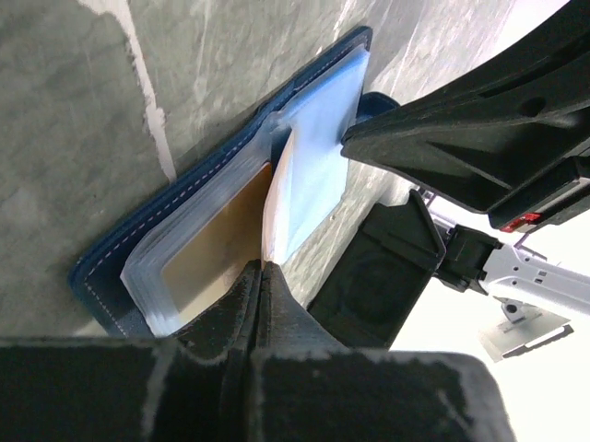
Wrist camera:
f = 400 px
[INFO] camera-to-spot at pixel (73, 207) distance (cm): 9.2
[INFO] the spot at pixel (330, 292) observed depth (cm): 37.3
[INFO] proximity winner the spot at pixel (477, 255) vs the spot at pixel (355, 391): spot at pixel (355, 391)
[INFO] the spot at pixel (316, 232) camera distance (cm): 27.4
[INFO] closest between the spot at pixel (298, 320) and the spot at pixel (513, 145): spot at pixel (298, 320)
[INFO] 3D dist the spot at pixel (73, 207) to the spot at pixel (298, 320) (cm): 5.9
